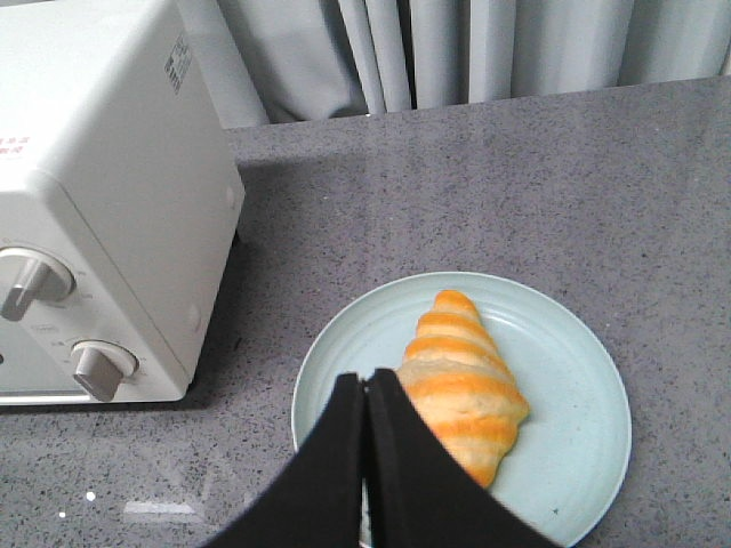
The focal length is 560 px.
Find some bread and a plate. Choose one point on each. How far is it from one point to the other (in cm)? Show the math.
Bread: at (455, 377), depth ≈ 31.8 cm
Plate: at (560, 478), depth ≈ 32.1 cm
Gap in the image plane ≈ 8.3 cm
Depth gap = 32.1 − 31.8 = 0.3 cm
Straight-line distance = √(gap in the image plane² + depth gap²) = √(8.3² + 0.3²) = 8.3 cm
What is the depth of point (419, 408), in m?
0.32
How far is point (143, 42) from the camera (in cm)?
32.8
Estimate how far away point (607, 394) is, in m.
0.34
